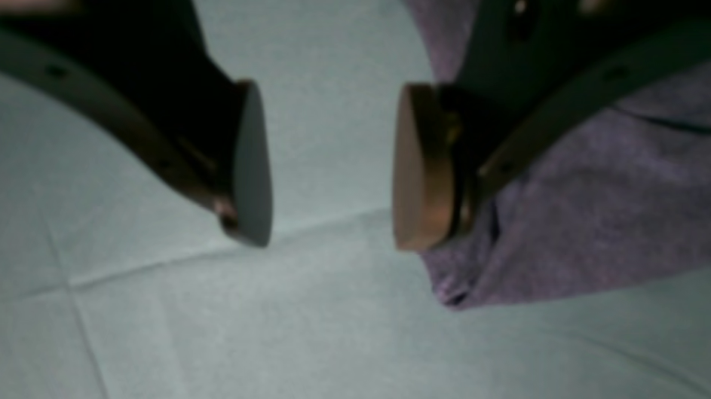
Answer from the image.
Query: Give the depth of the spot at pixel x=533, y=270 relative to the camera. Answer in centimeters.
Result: 20.1cm
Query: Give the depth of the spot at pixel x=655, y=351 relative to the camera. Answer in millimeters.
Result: 226mm
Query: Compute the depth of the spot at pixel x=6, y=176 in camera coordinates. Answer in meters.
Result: 0.256m
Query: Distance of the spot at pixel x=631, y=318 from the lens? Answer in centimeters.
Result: 22.5cm
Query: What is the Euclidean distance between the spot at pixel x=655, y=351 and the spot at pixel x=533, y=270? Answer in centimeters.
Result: 8.9cm
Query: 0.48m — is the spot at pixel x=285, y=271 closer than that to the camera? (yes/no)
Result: yes
